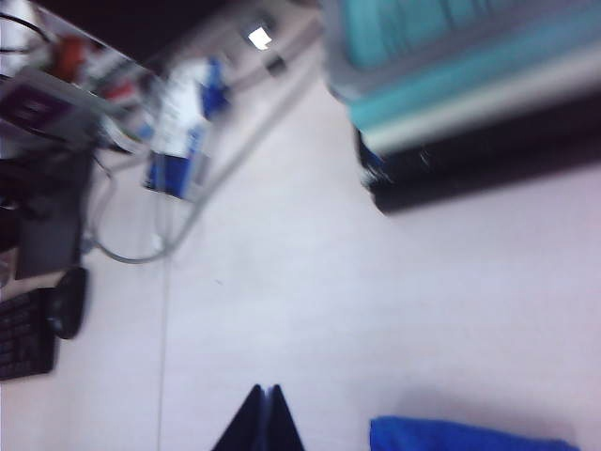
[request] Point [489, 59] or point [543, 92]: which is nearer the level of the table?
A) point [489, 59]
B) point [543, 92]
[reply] B
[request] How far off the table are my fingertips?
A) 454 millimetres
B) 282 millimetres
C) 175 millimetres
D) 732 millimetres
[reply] B
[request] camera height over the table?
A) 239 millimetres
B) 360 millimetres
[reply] B
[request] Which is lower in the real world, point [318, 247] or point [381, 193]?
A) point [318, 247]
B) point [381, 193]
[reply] A
